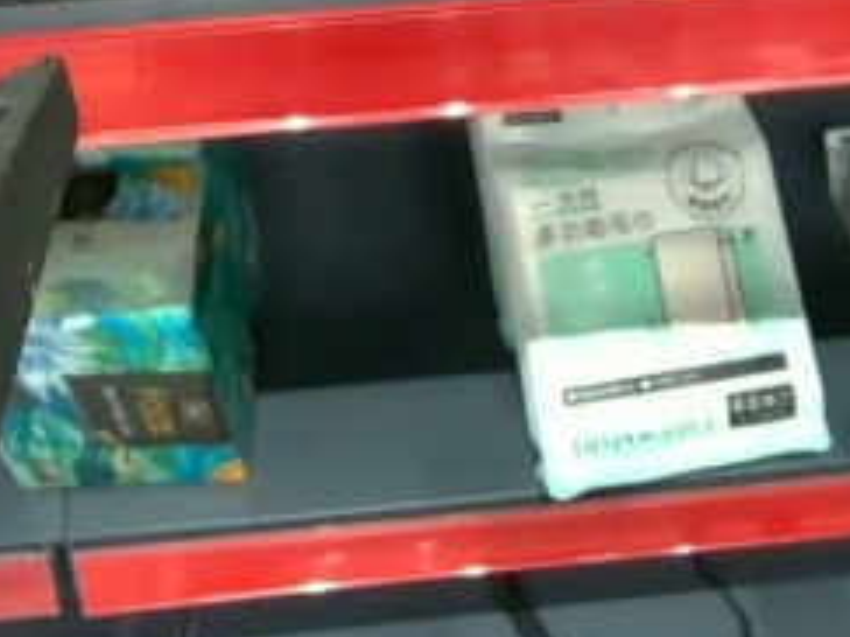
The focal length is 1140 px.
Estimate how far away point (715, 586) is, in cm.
102.4
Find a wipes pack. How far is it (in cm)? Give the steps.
Pixel: (641, 264)
Opposite edges: (505, 312), (790, 257)
Size in pixels = √((790 − 505)² + (312 − 257)²) = 290 px
Physical size ≈ 17.9 cm
Distance = focal length × physical size / size in pixels = 1140 × 17.9 / 290 = 70.4 cm
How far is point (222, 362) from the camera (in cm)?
63.1
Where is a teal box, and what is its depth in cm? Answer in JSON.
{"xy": [131, 400], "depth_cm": 62.2}
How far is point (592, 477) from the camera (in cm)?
66.9
